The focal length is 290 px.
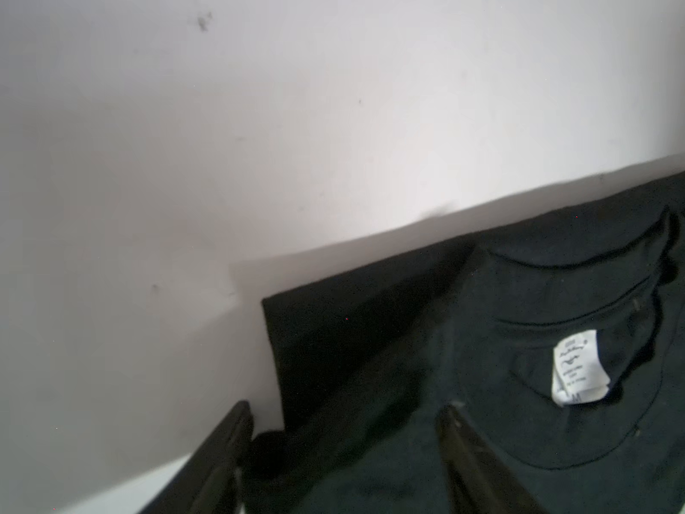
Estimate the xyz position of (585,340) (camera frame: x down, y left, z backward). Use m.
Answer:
(0.037, -0.116, -0.136)

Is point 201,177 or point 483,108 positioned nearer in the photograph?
point 201,177

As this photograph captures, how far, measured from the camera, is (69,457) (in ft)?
0.260

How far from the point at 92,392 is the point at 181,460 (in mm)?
32

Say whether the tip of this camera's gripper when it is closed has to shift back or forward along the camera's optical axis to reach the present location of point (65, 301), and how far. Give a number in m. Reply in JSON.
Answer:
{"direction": "back", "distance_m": 0.020}

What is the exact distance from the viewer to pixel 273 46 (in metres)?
0.086

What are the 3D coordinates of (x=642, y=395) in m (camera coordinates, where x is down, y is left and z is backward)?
(0.070, -0.164, -0.154)

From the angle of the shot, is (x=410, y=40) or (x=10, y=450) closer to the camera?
(x=10, y=450)

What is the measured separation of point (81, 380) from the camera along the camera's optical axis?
79 mm

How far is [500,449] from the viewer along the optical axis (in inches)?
4.87

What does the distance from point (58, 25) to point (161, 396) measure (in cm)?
9.4

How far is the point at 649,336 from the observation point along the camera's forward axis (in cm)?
15.3

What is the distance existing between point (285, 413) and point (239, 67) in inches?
3.95

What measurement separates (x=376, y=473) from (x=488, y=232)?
0.095 m

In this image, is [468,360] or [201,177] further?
[468,360]

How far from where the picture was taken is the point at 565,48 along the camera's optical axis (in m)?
0.125

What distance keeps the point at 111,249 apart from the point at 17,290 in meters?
0.022

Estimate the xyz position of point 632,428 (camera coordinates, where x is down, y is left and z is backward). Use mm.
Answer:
(88, -159, -155)

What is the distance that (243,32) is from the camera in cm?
8.3

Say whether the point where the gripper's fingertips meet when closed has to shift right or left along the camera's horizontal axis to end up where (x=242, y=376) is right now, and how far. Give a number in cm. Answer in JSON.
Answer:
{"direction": "left", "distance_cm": 3.4}

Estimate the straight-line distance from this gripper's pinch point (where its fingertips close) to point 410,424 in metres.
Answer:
0.025

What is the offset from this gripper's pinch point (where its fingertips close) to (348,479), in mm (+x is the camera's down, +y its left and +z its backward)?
(21, 0, -2)

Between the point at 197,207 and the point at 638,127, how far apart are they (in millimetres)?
215

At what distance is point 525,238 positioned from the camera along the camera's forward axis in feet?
0.380

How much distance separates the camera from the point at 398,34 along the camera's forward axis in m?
0.099
